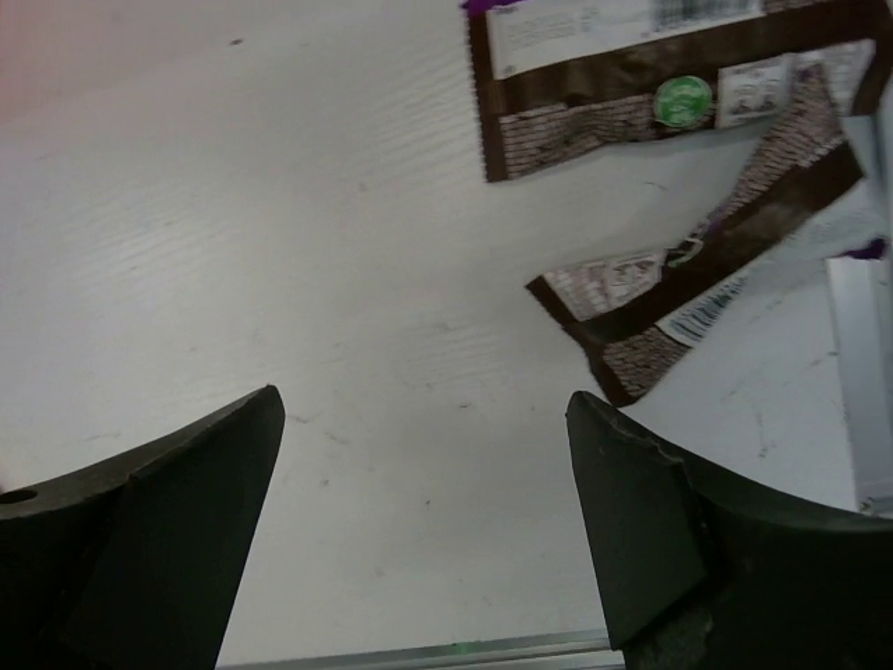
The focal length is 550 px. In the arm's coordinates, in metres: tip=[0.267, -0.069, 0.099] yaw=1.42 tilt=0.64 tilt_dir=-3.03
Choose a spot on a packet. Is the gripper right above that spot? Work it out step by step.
Packet: pixel (636, 310)
Going straight down, the gripper lands at: (471, 329)
Error right in the image ≈ 0.060 m
Error up in the image ≈ 0.018 m
Image right, in the arm's axes = (cos(yaw), sin(yaw)) = (cos(1.42), sin(1.42)) = (0.150, 0.989)
Image up, in the arm's axes = (-sin(yaw), cos(yaw)) = (-0.989, 0.150)
Move = error right × image right + error up × image up = 0.060 × (0.150, 0.989) + 0.018 × (-0.989, 0.150) = (-0.009, 0.062) m
New position = tip + move = (0.267, -0.069) + (-0.009, 0.062) = (0.258, -0.007) m
Distance to move = √((-0.009)² + 0.062²) = 0.063 m
Lined up (within 0.02 m)? 0.063 ≥ 0.02, so no
